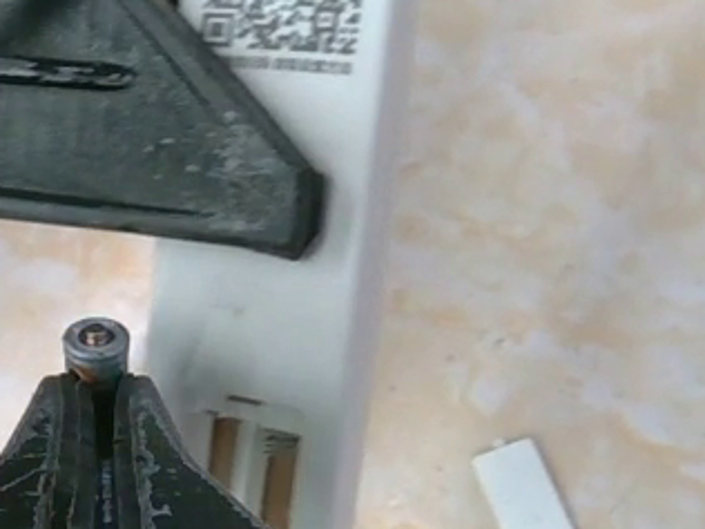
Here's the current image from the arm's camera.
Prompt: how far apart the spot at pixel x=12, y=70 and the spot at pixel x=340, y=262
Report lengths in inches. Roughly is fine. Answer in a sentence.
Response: Measured in 3D, the distance from the spot at pixel x=12, y=70 to the spot at pixel x=340, y=262 is 2 in.

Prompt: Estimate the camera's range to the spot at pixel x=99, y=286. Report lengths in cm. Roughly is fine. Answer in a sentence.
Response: Looking through the camera, the spot at pixel x=99, y=286 is about 44 cm away.

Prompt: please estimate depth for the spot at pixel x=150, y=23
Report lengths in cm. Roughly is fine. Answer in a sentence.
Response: The spot at pixel x=150, y=23 sits 14 cm from the camera.

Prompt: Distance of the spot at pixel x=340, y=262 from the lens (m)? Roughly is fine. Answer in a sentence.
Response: Seen from the camera, the spot at pixel x=340, y=262 lies at a depth of 0.15 m.

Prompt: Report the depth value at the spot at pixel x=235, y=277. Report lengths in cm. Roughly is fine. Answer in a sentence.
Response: The depth of the spot at pixel x=235, y=277 is 15 cm.

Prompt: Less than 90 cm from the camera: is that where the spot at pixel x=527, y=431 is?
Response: yes

